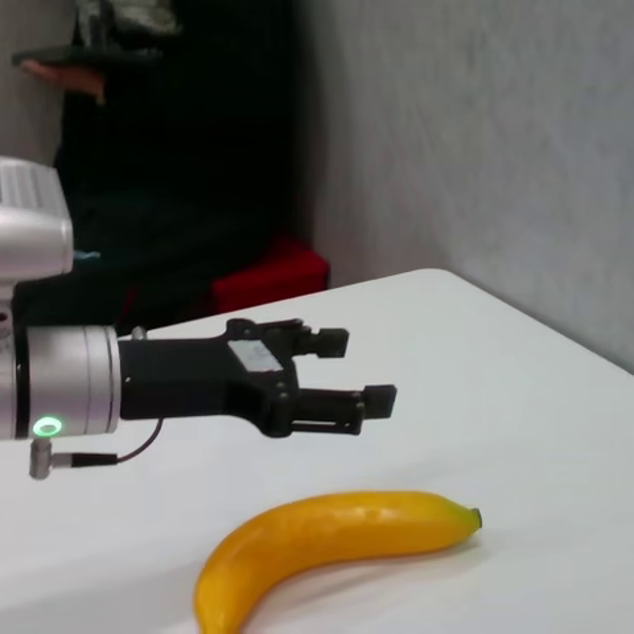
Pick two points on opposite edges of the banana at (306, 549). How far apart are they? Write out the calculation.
Actual size ≈ 17.0 cm
Opposite edges: (193, 595), (441, 497)
Apparent size = √((441 − 193)² + (595 − 497)²) = 267 px
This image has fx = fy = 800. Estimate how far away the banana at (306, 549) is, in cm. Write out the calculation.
Distance from the camera = focal length × actual size ÷ apparent size = 800 × 17.0 ÷ 267 = 50.9 cm
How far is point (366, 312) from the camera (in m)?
0.860
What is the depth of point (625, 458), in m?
0.595
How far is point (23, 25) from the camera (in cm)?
124.2
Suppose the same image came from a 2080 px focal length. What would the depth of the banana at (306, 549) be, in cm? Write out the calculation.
Distance from the camera = focal length × actual size ÷ apparent size = 2080 × 17.0 ÷ 267 = 132.4 cm
